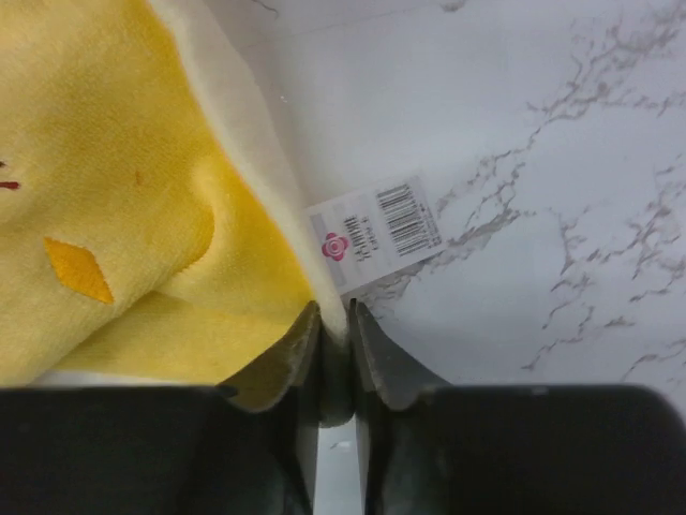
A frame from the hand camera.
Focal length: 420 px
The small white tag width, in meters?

roughly 0.041 meters

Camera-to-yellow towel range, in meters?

roughly 0.134 meters

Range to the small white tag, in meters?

roughly 0.150 meters

